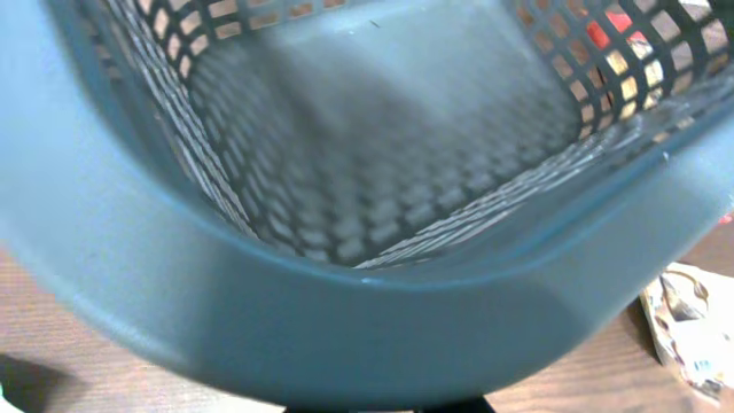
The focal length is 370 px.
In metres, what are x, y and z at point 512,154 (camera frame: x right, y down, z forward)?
(0.146, -0.054, 0.381)

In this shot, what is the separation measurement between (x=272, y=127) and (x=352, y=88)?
0.294 ft

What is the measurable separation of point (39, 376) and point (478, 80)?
17.96 inches

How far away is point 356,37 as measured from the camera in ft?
1.25

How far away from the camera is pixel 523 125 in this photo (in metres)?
0.40

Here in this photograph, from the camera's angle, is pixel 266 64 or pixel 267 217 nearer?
pixel 267 217

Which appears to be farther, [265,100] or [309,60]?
[309,60]

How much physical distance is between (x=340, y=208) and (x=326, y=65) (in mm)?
145

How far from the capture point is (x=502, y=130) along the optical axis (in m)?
0.39

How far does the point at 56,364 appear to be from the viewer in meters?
0.27

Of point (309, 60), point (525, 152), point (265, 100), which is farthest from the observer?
point (525, 152)

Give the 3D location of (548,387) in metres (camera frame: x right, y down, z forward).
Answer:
(0.166, 0.167, 0.342)

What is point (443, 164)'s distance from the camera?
1.184 ft

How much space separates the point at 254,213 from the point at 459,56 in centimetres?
27.5

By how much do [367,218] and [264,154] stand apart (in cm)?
10.5

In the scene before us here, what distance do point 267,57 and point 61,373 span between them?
11.80 inches

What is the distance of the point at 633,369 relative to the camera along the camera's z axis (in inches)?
14.46

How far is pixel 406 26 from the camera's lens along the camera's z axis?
39.9cm

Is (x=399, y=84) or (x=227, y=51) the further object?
(x=399, y=84)

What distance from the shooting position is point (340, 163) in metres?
0.34

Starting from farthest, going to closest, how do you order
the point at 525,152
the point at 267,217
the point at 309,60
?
the point at 525,152, the point at 309,60, the point at 267,217

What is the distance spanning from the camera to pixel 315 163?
0.33 m

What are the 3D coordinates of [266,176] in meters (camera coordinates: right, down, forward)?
(-0.087, -0.026, 0.315)
